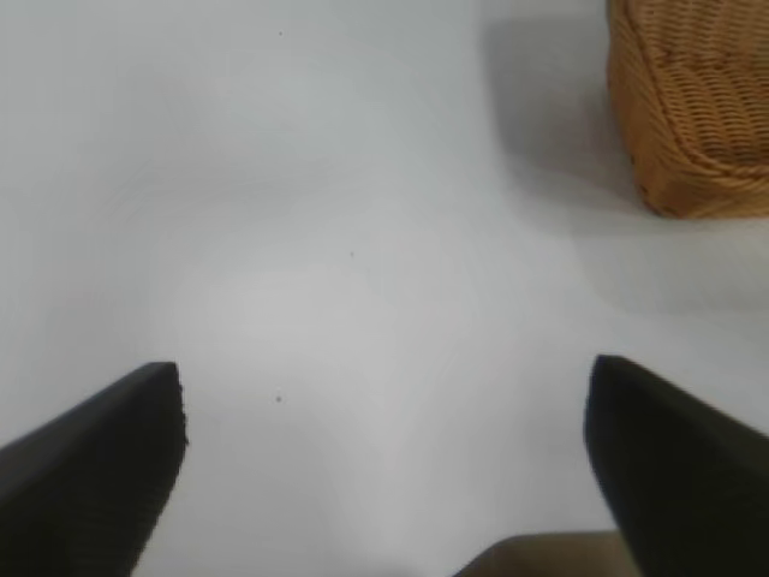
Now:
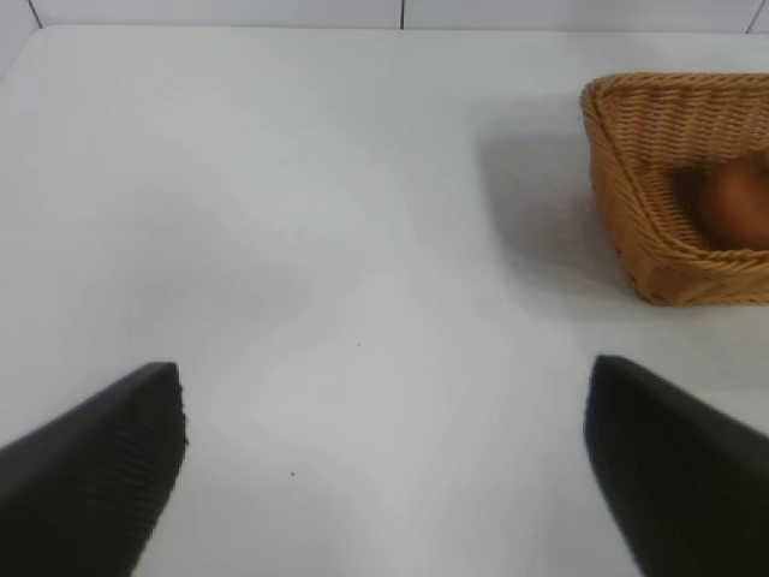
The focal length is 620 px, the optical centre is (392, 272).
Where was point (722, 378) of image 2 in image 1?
[730, 298]
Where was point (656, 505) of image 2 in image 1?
on the gripper
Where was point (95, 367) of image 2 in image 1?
[64, 283]
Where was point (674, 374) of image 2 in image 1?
[680, 294]
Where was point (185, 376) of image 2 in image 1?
[161, 294]
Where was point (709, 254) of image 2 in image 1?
[735, 170]
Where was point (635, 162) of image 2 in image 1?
[657, 52]
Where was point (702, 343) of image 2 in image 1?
[712, 260]
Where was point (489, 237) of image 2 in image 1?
[490, 139]
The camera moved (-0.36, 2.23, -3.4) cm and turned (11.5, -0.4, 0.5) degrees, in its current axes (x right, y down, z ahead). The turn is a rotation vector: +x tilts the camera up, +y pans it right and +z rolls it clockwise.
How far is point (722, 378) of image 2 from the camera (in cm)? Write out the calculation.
In image 1: (730, 298)
Lens distortion: small
With the camera's turn undone = (730, 298) rotated by (-11.5, 0.4, -0.5) degrees = (746, 423)
Parallax in y = 423 - 378 = 45 px
Pixels from centre = 423 - 272 = 151 px
Depth = (focal length * move down - pixels from centre * move ahead) / parallax = (620 * 2.23 - 151 * (-3.4)) / 45 = (1382.6 - (-513.4)) / 45 = 1896 / 45 = 42.1 cm
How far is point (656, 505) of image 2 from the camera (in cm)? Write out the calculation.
In image 1: it moves with the camera, so can't triangulate
Estimated depth ~ 9.8 cm
